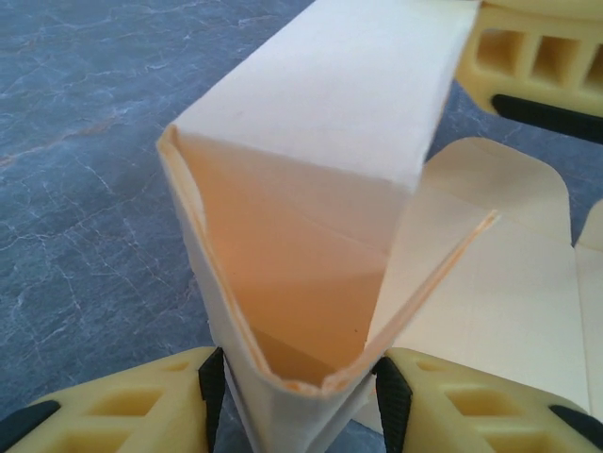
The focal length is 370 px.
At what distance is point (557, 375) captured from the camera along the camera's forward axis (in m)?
0.156

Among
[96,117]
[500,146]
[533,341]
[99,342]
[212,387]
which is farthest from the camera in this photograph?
[500,146]

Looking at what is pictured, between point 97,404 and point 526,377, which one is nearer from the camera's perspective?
point 97,404

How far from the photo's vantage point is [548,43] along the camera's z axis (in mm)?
89

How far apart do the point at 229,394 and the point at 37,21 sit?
26.7 centimetres

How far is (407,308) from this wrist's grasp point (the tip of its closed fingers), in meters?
0.081

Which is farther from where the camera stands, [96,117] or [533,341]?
[96,117]

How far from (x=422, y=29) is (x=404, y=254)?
11.9cm

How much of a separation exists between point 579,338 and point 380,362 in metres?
0.134

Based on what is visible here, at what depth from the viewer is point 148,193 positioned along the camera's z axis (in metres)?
0.176

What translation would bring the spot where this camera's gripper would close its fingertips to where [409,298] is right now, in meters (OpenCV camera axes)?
(0.049, -0.003, 0.070)

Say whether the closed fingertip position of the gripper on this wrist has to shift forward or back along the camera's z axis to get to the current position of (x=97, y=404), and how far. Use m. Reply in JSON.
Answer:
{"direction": "back", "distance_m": 0.029}

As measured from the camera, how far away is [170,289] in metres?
0.150

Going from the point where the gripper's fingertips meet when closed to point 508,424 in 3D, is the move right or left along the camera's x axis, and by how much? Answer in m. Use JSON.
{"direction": "right", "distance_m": 0.032}

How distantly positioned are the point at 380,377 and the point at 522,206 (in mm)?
178

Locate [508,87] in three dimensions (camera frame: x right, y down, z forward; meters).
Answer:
(0.053, -0.035, 0.093)

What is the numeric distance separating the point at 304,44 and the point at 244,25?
9.75 inches

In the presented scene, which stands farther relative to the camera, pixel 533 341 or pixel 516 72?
pixel 533 341

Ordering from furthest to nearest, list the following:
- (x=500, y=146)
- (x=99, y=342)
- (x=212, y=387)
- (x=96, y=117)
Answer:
1. (x=500, y=146)
2. (x=96, y=117)
3. (x=99, y=342)
4. (x=212, y=387)

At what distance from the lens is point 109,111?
0.669 ft

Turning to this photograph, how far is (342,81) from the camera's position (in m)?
0.070

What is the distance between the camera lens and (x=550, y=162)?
257 millimetres

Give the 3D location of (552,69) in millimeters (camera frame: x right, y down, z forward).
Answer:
(62, -38, 88)

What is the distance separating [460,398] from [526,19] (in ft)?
0.272

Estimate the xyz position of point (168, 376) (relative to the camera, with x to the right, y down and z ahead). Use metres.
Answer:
(-0.026, 0.030, 0.074)

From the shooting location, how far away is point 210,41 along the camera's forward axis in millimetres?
266

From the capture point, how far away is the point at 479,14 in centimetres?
8.6
